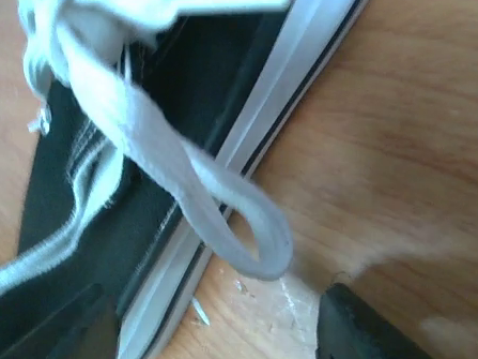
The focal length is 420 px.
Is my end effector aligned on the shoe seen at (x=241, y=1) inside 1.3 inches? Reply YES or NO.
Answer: NO
